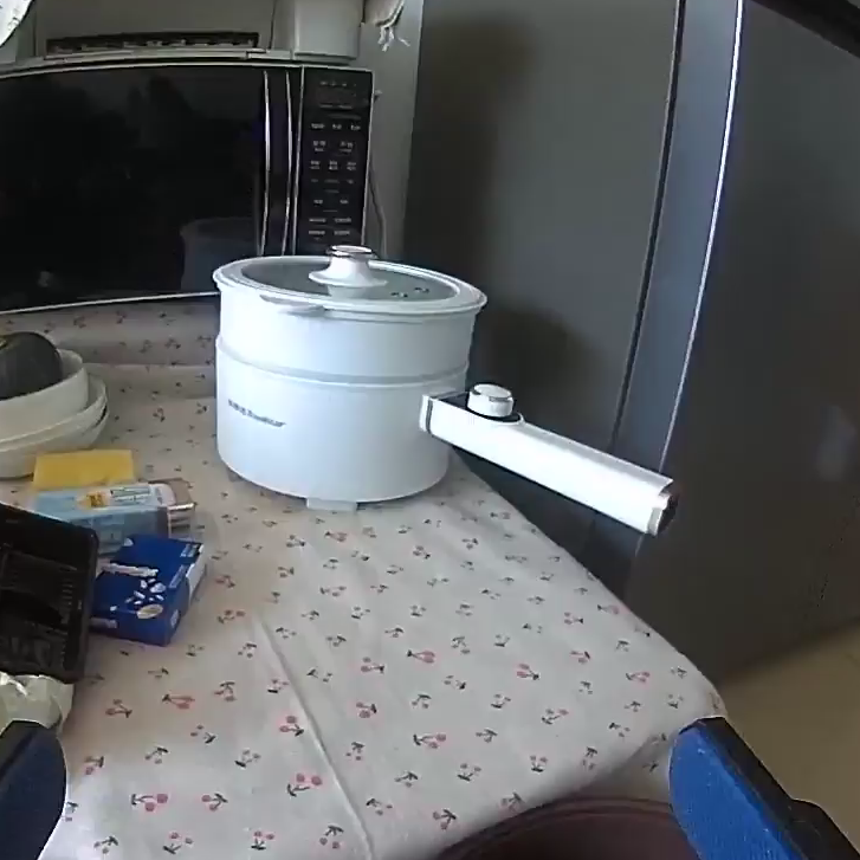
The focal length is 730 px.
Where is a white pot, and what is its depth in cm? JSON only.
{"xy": [329, 350], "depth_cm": 53.4}
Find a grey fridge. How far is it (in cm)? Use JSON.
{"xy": [743, 46], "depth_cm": 41.8}
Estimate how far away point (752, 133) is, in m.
0.46
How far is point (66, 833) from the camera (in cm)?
30.6
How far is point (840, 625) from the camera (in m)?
0.93
